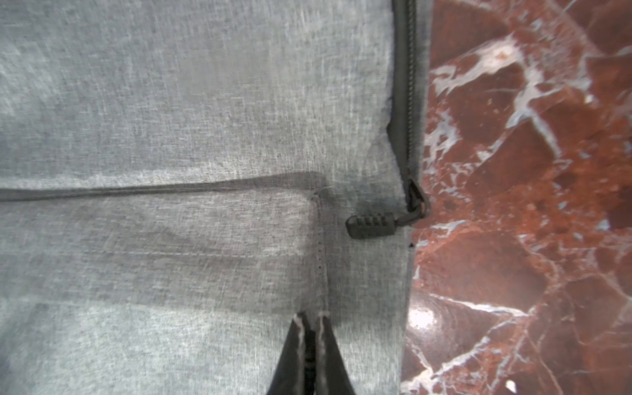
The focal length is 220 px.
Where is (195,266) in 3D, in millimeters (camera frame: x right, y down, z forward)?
(-56, 31, 110)

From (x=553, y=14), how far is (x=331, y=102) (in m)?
0.151

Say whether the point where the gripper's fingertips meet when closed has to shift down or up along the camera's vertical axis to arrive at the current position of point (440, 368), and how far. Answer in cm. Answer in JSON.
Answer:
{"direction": "down", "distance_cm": 6.0}

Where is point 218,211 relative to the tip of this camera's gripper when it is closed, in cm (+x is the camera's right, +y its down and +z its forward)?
(-4.7, -4.5, 1.9)

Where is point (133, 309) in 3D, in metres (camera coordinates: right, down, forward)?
(-0.085, 0.050, 0.108)

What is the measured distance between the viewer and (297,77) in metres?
0.103

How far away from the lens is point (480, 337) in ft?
0.488

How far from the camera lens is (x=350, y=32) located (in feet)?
0.333

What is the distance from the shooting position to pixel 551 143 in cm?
13.6

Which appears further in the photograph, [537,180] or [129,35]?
[537,180]

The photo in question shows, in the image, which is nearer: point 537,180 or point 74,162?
point 74,162

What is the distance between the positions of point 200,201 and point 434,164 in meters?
0.147

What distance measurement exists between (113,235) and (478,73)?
0.750 feet

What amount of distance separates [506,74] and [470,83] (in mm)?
20

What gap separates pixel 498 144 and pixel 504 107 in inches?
0.84

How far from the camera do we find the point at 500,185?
14.2 cm

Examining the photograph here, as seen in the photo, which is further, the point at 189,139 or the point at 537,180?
the point at 537,180

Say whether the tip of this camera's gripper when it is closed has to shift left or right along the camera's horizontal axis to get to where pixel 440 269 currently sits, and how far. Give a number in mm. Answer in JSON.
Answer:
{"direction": "right", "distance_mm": 89}

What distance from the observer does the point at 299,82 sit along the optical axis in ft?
0.340

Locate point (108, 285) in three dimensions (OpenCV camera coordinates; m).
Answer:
(-0.098, 0.040, 0.109)

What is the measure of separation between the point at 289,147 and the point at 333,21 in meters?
0.055

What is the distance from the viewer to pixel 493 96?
141 millimetres

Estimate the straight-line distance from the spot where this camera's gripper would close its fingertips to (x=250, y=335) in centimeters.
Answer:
3.7

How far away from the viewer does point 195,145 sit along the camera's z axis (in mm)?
112

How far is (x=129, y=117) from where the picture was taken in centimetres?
11.4
